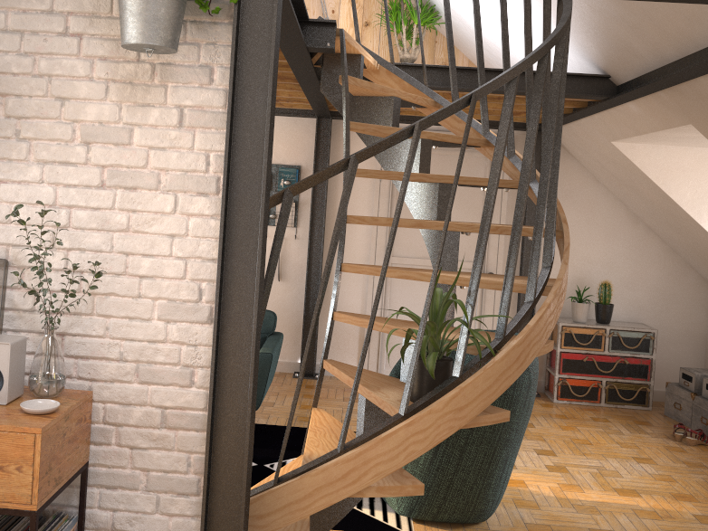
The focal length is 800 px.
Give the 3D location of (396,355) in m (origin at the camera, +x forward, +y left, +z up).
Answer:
(7.44, -0.38, -0.82)

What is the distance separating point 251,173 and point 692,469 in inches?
167

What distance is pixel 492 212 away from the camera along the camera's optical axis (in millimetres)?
3007

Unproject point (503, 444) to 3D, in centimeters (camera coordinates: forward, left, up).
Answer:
(415, -75, -90)

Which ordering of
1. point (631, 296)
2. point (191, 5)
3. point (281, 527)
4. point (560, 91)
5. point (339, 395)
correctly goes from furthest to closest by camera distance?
point (631, 296), point (339, 395), point (560, 91), point (281, 527), point (191, 5)

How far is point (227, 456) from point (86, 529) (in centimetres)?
55

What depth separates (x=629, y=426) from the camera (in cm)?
651

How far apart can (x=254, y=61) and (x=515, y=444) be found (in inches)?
101

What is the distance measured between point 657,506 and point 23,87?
410cm

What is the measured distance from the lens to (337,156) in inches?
287

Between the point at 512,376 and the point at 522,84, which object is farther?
the point at 522,84

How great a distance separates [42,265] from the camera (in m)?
2.38

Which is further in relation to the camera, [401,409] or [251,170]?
[401,409]

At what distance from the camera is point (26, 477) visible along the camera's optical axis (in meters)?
2.22

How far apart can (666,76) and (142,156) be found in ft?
8.86

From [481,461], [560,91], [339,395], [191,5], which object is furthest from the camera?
[339,395]

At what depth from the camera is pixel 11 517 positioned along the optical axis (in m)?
2.57

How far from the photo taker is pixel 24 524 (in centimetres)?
253

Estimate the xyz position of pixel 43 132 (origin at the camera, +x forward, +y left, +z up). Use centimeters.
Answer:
(259, 103, 44)

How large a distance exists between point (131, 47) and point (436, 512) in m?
2.85

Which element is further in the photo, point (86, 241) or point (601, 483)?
point (601, 483)

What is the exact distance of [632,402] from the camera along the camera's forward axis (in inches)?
279

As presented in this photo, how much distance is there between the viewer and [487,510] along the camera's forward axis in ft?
14.0
